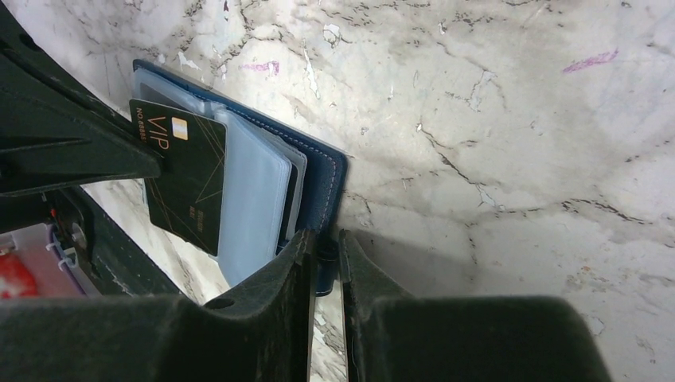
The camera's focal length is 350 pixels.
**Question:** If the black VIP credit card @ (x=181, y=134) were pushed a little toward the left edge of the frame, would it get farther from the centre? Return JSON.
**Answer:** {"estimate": "yes"}

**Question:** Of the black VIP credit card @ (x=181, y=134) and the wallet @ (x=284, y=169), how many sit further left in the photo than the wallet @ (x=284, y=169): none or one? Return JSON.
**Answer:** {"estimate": "one"}

